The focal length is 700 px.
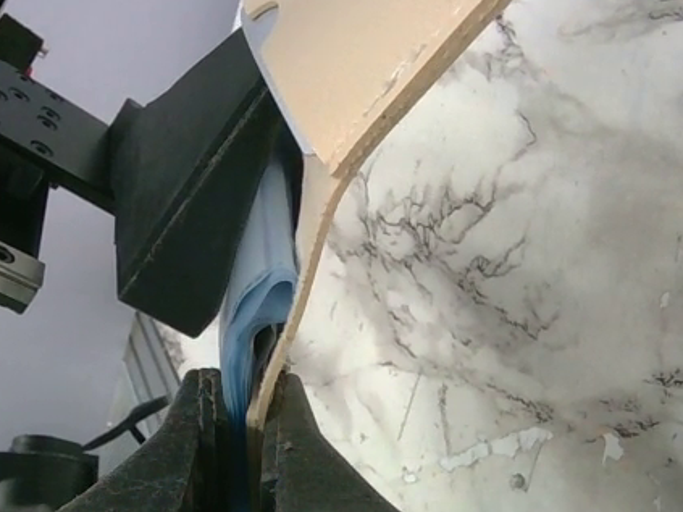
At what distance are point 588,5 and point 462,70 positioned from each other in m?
0.063

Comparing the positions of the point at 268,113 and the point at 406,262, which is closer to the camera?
the point at 268,113

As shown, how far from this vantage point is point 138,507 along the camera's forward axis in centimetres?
7.5

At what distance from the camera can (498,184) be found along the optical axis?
0.266 meters

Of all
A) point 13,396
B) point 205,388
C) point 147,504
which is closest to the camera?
point 147,504

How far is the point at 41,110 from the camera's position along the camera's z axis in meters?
0.198

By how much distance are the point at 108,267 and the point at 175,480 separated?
630mm

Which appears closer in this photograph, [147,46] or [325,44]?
[325,44]

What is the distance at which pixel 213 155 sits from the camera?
13.5cm

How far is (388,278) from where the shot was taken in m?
0.318

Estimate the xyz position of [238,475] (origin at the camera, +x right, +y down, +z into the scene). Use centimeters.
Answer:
(-1.4, 3.0, 9.2)

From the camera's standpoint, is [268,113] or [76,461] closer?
[268,113]

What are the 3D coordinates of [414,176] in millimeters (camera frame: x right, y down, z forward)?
(31, -34, 315)

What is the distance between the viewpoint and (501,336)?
0.249 m

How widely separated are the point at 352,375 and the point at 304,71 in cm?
23.1

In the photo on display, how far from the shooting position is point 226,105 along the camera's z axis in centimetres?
13.6

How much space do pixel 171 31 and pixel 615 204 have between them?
1.667ft

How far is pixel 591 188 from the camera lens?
0.747 feet

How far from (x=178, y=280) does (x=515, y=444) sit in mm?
137

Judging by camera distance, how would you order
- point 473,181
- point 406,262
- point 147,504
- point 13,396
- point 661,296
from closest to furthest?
point 147,504, point 661,296, point 473,181, point 406,262, point 13,396

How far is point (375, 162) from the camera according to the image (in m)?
0.347

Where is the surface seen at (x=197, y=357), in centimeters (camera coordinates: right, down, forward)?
(-10.9, 7.7, 51.7)

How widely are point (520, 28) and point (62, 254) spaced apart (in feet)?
1.685
